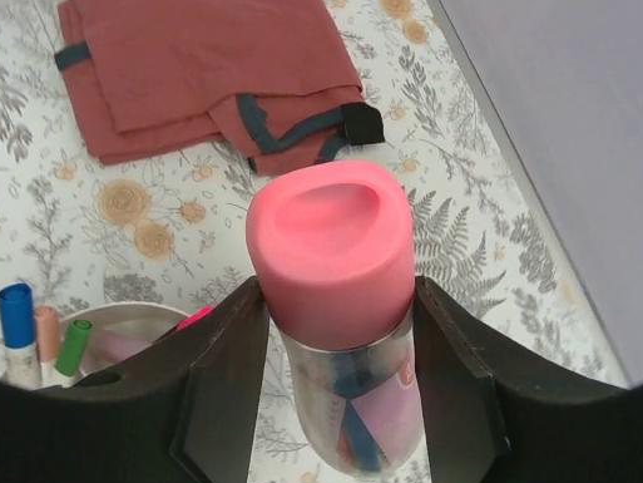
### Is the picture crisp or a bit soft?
A bit soft, but evenly lit

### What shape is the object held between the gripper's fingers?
It is roughly cylindrical with a rounded end.

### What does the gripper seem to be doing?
Holding a pink-topped object above a table

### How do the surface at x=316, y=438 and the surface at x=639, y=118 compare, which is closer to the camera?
It looks like the surface at x=316, y=438 is nearer.

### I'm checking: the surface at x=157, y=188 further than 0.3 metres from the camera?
yes

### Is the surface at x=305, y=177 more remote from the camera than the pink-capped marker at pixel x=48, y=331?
no

